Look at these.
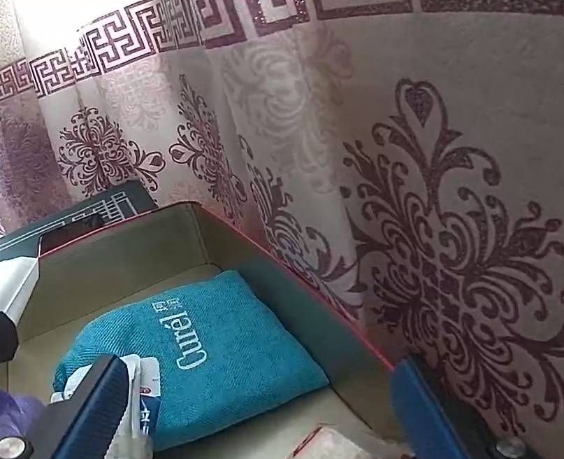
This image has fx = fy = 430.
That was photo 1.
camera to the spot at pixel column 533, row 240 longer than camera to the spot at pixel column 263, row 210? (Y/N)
N.
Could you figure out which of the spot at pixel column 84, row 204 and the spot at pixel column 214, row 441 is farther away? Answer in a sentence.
It's the spot at pixel column 84, row 204.
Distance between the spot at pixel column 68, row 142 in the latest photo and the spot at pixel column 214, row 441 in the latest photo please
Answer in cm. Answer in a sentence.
It comes to 42.3 cm.
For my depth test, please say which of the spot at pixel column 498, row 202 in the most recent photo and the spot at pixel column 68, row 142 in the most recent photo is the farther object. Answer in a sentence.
The more distant is the spot at pixel column 68, row 142 in the most recent photo.
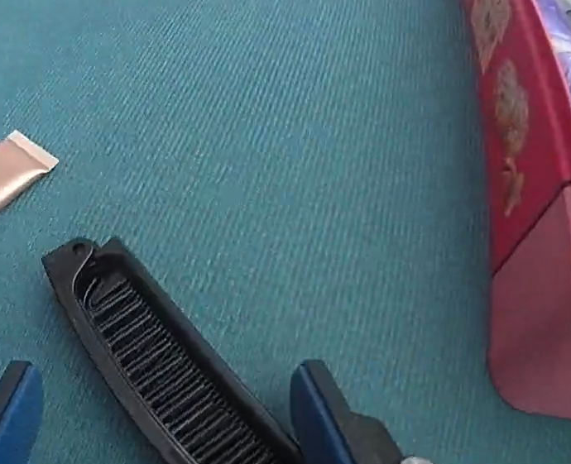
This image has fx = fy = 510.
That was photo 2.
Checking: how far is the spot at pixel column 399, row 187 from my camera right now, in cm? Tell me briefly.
About 17.4 cm.
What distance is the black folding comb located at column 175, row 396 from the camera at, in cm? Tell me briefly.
Looks like 11.7 cm.
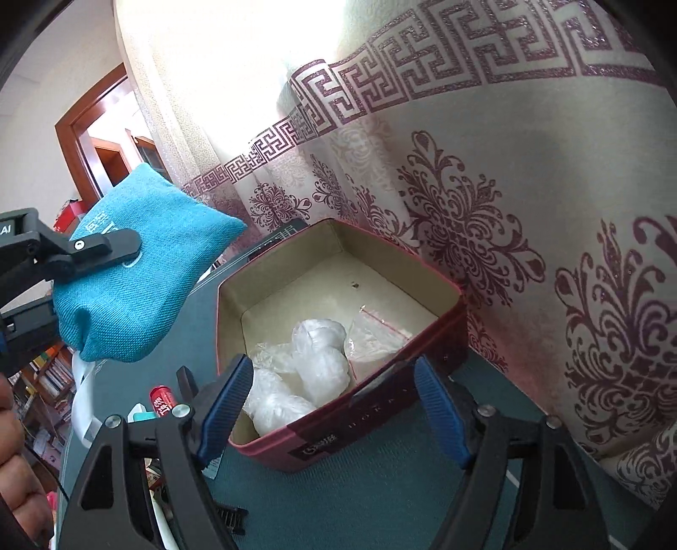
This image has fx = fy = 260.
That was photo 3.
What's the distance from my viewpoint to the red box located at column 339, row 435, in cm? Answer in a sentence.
The red box located at column 339, row 435 sits about 14.8 cm away.
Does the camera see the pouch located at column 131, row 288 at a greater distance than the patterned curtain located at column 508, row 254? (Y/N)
N.
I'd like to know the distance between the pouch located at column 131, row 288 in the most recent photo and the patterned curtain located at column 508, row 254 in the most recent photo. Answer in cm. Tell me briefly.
roughly 21.1 cm
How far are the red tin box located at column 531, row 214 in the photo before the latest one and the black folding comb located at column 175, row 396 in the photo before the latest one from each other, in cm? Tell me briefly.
Close to 10.8 cm.
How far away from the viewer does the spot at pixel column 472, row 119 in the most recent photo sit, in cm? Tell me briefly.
Depth: 9.1 cm.
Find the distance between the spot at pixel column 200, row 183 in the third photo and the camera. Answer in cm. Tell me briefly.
53.1 cm or so.
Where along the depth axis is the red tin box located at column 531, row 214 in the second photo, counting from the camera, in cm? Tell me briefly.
Around 13.3 cm.
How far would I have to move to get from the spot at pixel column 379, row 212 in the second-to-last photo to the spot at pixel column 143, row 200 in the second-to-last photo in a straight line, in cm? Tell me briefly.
About 7.8 cm apart.
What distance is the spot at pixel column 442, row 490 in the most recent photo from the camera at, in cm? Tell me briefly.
Close to 11.0 cm.
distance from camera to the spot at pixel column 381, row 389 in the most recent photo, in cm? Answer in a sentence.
I'd say 14.0 cm.
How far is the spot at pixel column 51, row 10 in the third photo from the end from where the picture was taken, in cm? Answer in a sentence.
I'd say 40.1 cm.
